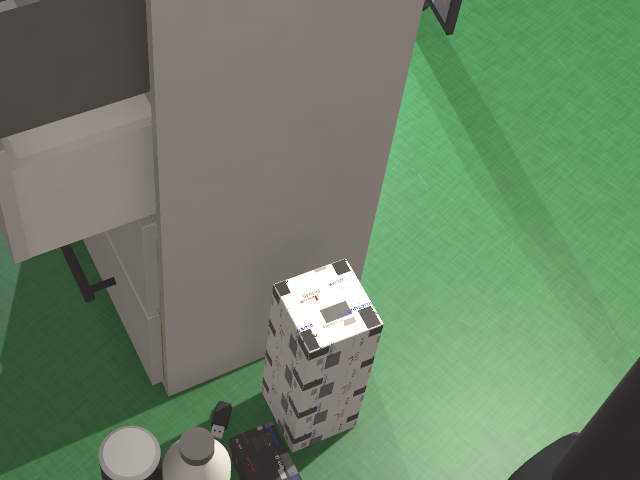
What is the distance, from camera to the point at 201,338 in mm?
1090

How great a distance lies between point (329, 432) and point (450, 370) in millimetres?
155

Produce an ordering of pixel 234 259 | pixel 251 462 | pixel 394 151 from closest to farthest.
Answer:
1. pixel 234 259
2. pixel 251 462
3. pixel 394 151

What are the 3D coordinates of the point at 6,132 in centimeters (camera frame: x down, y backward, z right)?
(-7.1, -75.4, -20.8)

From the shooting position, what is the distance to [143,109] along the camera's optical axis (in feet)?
3.173

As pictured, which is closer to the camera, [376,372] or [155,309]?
[155,309]

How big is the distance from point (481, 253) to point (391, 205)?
0.386 feet

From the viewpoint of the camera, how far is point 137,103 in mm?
970

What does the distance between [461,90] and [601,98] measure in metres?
0.180

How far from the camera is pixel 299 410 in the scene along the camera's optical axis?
3.453 ft

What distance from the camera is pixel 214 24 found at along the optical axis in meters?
0.744

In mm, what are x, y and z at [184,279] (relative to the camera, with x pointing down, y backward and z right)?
(34, -986, -118)

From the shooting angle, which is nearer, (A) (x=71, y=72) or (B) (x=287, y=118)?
(A) (x=71, y=72)

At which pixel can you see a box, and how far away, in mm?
(319, 353), 970 mm

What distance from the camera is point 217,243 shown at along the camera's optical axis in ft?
3.165

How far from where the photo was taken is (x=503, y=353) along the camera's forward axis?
1.220 m

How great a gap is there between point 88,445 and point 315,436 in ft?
0.735

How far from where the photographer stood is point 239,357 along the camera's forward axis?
1163 mm
